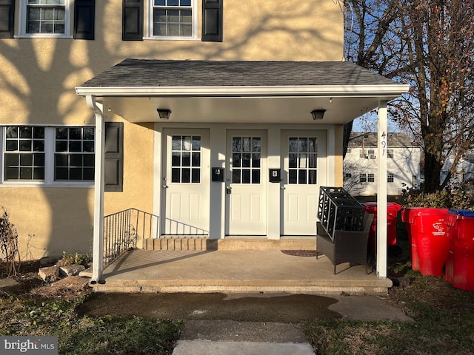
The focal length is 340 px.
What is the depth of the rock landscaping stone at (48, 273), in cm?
540.2
